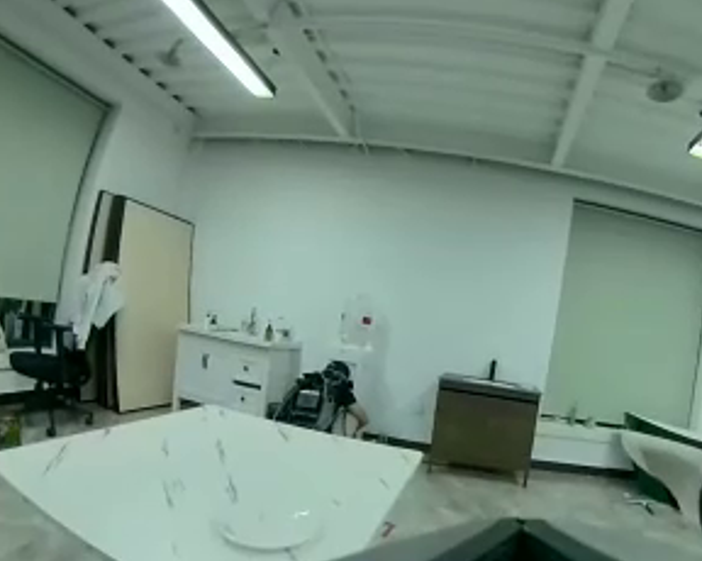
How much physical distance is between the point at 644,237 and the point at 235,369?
3878 mm

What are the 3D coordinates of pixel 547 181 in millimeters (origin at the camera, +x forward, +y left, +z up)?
(3030, -1702, 972)

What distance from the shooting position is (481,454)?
244.0 cm

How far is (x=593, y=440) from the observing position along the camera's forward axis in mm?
2487

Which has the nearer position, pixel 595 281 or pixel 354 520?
pixel 354 520

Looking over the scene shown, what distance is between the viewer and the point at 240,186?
162.71 inches

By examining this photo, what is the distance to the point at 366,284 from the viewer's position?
11.356 ft

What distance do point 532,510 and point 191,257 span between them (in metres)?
4.02

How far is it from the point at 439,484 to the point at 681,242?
3.15m

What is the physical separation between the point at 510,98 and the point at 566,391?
8.307 feet

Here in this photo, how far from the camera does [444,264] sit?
3.23 metres

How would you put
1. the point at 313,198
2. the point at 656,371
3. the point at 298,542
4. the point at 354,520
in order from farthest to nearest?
1. the point at 313,198
2. the point at 656,371
3. the point at 354,520
4. the point at 298,542

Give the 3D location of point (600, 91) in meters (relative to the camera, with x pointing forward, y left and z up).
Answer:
(2.027, -1.551, 1.392)

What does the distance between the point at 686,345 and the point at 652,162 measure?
1790 mm

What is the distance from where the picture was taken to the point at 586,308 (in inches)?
109.76

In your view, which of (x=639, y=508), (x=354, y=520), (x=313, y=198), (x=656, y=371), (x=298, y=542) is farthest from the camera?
(x=313, y=198)

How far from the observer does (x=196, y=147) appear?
446.1 cm

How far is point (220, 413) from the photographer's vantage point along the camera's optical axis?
1142 mm

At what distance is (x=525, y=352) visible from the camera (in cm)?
285.9

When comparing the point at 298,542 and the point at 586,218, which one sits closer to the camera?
the point at 298,542

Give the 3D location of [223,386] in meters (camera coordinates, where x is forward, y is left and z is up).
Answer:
(3.290, 1.129, -0.864)

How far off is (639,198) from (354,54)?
273.4 cm
